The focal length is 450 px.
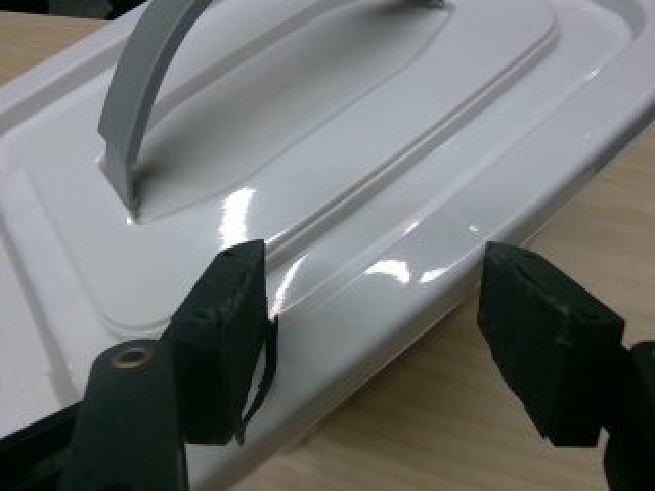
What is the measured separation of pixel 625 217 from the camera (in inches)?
9.61

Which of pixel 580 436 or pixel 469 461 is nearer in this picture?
pixel 580 436

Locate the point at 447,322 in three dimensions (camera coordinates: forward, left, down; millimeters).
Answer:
(232, -63, 40)

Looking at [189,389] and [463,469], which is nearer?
[189,389]

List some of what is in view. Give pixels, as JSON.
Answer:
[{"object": "lid", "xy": [332, 134]}]

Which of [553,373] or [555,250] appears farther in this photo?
[555,250]

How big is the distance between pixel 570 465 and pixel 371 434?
8.7 centimetres

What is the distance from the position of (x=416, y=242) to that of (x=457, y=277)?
0.49 inches

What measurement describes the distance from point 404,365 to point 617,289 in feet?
0.383

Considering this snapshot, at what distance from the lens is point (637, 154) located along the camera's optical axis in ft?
0.862

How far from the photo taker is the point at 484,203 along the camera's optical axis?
10.6 centimetres

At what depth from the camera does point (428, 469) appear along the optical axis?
20.0 centimetres

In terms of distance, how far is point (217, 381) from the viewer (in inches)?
2.64

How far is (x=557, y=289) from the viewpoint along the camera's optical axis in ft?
0.246

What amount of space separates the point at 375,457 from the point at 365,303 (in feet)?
0.460

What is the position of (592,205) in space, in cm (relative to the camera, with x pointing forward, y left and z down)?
(25.1, -15.2, -2.3)

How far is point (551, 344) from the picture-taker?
7.2 centimetres

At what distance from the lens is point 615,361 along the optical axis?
6.7cm
